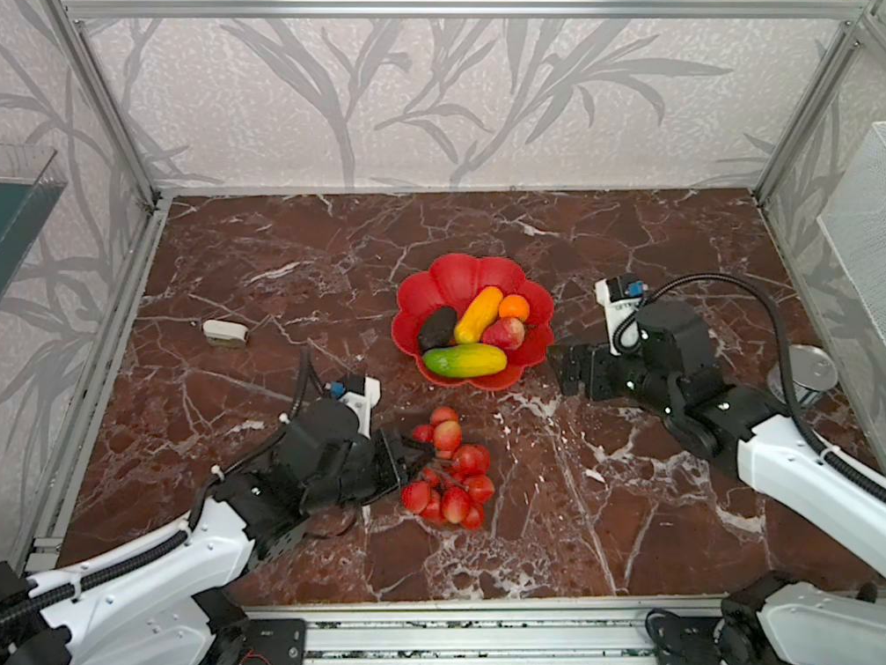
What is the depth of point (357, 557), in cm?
82.8
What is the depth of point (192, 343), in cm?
103.5
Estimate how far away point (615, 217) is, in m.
1.204
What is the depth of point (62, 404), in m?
1.006
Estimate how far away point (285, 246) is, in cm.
116.2
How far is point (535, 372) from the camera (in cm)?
99.7
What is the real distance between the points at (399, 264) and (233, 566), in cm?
62.0
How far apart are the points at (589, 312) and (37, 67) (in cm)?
92.6
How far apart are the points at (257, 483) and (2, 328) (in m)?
0.479
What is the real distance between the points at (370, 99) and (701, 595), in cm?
87.9
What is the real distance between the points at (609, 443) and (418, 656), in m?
0.375
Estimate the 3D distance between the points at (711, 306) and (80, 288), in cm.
104.1
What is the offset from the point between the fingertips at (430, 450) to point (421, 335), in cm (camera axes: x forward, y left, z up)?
16.7, 1.4, 12.3
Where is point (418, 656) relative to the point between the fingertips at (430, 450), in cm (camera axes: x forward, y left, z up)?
-4.7, 1.5, -23.0
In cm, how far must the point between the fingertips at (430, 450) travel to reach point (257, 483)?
24.5
